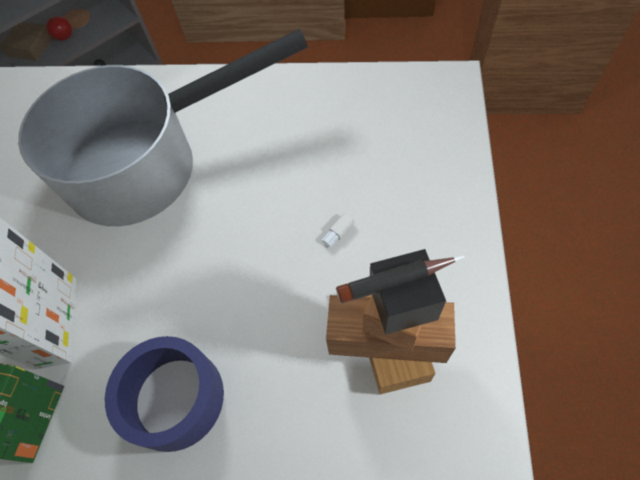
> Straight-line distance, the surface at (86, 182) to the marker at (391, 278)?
That's roughly 34.7 cm.
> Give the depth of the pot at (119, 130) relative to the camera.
Estimated at 66.5 cm.
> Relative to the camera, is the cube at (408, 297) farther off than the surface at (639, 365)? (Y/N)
N.
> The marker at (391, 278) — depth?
34.3 cm, roughly.
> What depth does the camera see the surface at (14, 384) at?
Roughly 44.0 cm from the viewpoint.
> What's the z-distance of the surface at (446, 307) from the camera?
Approximately 43.4 cm.
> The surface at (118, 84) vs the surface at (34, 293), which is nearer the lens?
The closer one is the surface at (34, 293).
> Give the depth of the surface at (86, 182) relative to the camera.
About 51.4 cm.
